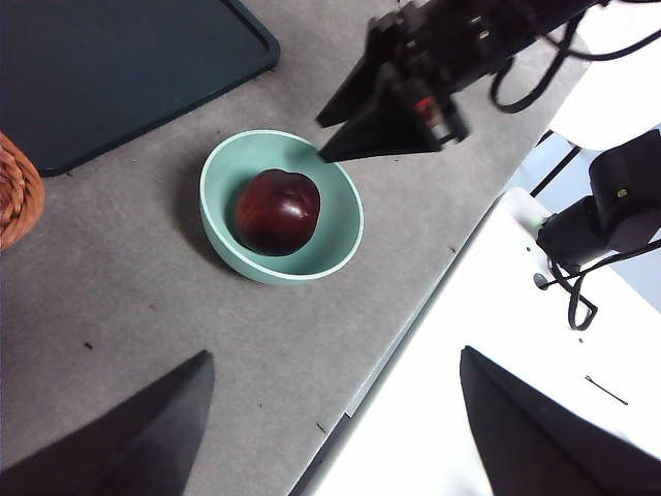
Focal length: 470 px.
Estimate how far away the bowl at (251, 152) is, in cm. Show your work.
Actual size: about 12.2 cm
Edges: (200, 207), (362, 207)
Size in the image = 362 - 200 = 162 px
Depth = focal length * actual size / size in the image = 470 * 12.2 / 162 = 35.4 cm
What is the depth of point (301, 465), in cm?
31.2
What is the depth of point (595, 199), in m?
0.456
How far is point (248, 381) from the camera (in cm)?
32.0
